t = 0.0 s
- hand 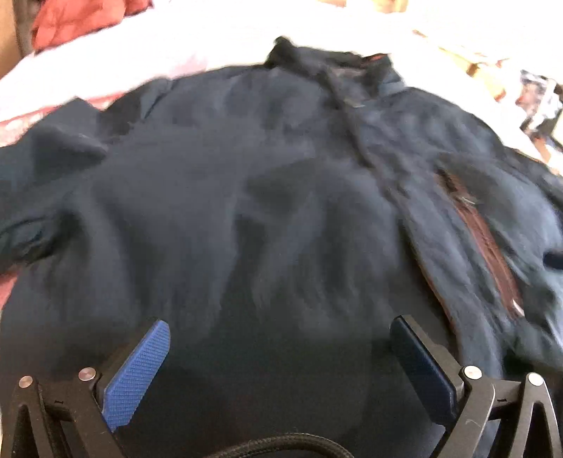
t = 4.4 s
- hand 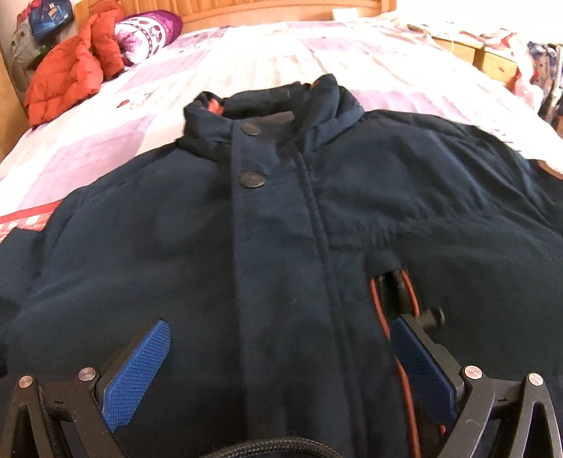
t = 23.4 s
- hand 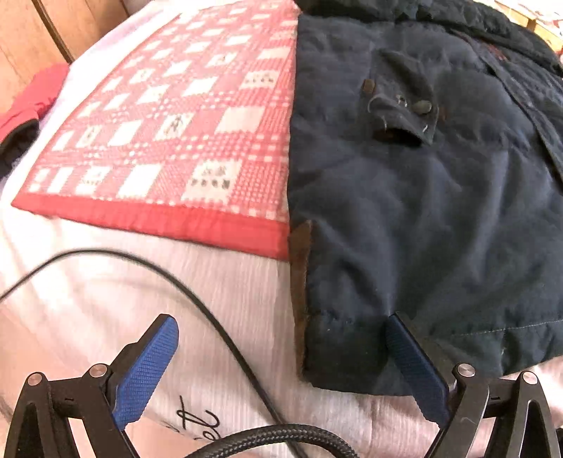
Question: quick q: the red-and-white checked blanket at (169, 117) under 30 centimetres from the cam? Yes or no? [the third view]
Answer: yes

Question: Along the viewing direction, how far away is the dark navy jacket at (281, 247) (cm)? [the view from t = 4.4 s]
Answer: Close to 14.2 centimetres.

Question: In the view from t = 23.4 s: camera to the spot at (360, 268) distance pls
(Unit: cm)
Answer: The depth is 9.9 centimetres.

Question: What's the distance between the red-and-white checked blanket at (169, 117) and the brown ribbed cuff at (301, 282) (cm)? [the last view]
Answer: Looks like 19.3 centimetres.

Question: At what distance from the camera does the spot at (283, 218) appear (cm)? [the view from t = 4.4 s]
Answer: Approximately 15.3 centimetres.

